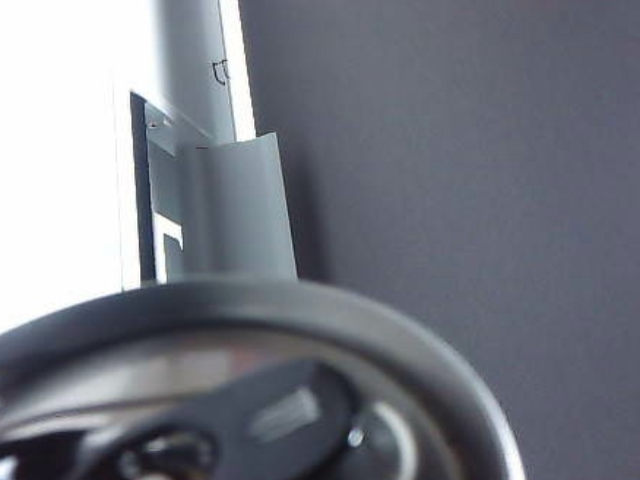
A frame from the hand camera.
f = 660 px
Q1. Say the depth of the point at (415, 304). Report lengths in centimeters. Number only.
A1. 42.6

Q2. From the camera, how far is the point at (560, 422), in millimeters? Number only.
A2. 377

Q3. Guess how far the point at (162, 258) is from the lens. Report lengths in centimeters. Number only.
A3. 38.8

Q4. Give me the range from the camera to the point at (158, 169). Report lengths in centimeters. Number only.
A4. 40.9

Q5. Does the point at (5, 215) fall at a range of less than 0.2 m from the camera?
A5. No.

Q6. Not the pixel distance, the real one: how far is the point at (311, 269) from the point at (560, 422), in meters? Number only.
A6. 0.185

